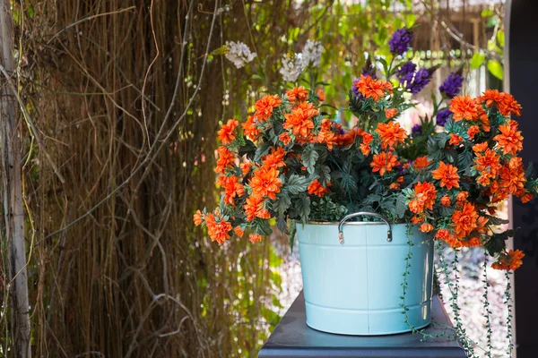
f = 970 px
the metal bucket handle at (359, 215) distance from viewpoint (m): 2.09
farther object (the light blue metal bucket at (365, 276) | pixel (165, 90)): pixel (165, 90)
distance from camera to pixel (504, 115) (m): 2.11
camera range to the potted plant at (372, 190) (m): 2.21
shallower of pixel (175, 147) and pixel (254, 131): pixel (254, 131)
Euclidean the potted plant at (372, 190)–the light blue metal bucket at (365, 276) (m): 0.21
